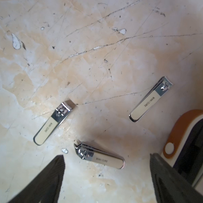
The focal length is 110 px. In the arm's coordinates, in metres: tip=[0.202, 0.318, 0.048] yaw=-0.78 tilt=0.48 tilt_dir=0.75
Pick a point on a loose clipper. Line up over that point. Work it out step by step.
Loose clipper: at (99, 156)
Where the gripper would land: (104, 147)
Gap right in the picture ≈ -0.006 m
Gap up in the picture ≈ -0.010 m
Picture right, in the arm's axes = (cos(yaw), sin(yaw)) = (cos(-0.78), sin(-0.78)) = (0.711, -0.703)
Picture up, in the arm's axes = (-sin(yaw), cos(yaw)) = (0.703, 0.711)
Move = gap right × picture right + gap up × picture up = -0.006 × (0.711, -0.703) + (-0.010) × (0.703, 0.711) = (-0.011, -0.003) m
Goal = tip + move = (0.202, 0.318) + (-0.011, -0.003) = (0.191, 0.315) m
Length of the move = √((-0.011)² + (-0.003)²) = 0.011 m
Lined up to begin with (within 0.02 m)? 0.011 < 0.02, so yes
